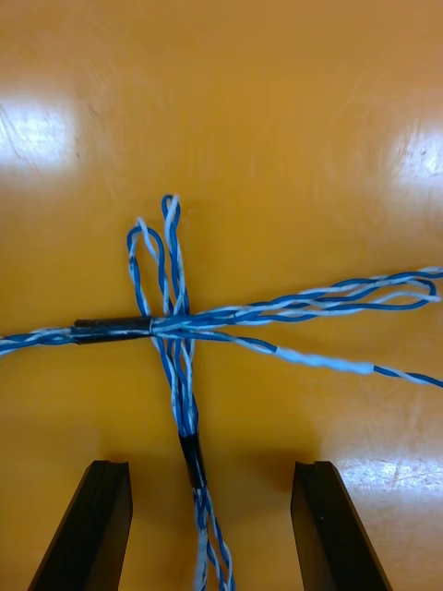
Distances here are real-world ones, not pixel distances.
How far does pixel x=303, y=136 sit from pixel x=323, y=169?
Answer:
around 0.9 cm
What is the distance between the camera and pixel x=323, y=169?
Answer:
around 8.6 cm
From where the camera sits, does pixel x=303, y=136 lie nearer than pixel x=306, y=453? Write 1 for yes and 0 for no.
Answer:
1
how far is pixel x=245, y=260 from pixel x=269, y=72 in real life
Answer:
around 4.3 cm
